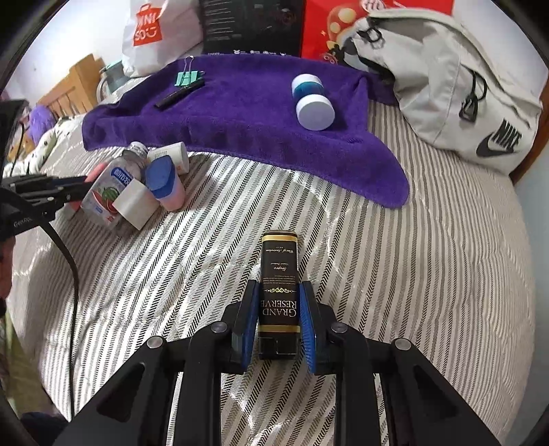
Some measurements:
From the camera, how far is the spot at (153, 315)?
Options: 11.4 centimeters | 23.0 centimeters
11.4 centimeters

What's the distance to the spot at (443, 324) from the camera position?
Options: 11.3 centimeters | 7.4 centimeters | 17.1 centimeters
11.3 centimeters

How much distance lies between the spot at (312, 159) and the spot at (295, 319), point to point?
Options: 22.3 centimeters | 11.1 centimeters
11.1 centimeters

